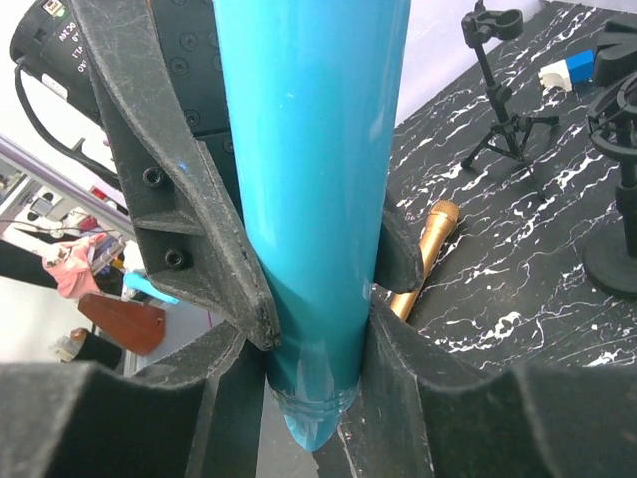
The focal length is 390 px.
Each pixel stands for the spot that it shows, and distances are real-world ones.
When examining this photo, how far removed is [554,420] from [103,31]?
136mm

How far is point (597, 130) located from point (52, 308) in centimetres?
316.7

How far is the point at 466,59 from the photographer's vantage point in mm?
897

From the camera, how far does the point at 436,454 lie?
0.06 meters

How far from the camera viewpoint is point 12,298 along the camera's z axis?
2.46 m

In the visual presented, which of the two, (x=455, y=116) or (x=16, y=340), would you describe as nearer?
(x=455, y=116)

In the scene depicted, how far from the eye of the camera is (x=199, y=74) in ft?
0.45

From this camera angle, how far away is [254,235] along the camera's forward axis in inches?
3.55

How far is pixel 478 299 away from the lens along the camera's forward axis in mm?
561

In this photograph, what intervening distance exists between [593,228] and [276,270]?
0.58 metres

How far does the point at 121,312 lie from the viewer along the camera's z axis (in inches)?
36.33

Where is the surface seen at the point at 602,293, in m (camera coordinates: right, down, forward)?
(0.347, 0.067, 0.472)

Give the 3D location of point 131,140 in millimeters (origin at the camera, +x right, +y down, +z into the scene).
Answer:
(-56, -29, 116)

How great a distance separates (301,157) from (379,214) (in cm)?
2.3

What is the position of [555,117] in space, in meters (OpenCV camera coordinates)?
(0.395, -0.202, 0.648)

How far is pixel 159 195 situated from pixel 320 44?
79mm

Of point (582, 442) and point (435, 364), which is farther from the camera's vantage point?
point (435, 364)

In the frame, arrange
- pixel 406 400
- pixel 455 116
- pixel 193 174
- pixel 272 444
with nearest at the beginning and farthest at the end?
pixel 406 400, pixel 193 174, pixel 272 444, pixel 455 116

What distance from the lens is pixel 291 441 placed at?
60.5 cm

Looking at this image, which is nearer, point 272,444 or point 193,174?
point 193,174

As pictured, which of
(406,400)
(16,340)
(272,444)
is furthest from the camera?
(16,340)

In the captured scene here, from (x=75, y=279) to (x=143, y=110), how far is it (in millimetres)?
1491

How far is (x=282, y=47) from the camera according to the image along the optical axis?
6.6 cm
